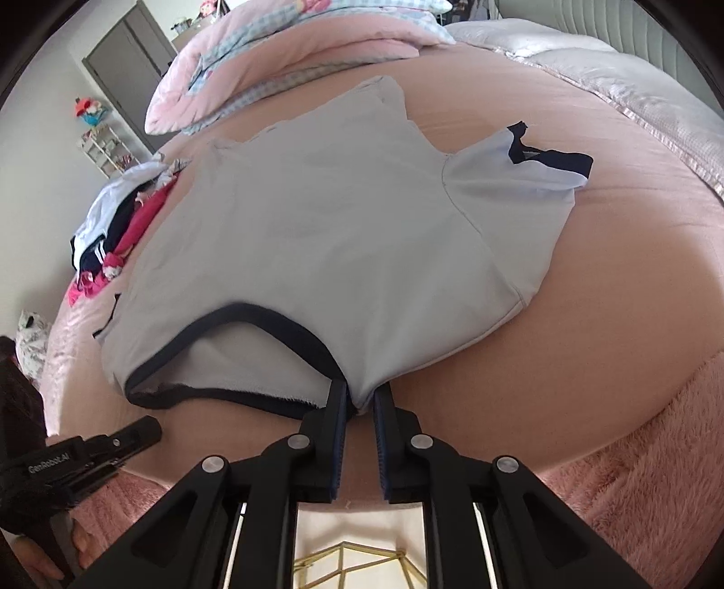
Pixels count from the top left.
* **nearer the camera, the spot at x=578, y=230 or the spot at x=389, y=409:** spot at x=389, y=409
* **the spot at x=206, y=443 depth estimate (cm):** 14.1
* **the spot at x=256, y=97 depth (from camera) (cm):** 61.5
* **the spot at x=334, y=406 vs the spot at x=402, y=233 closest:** spot at x=334, y=406
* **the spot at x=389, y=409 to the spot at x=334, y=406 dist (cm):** 1.9
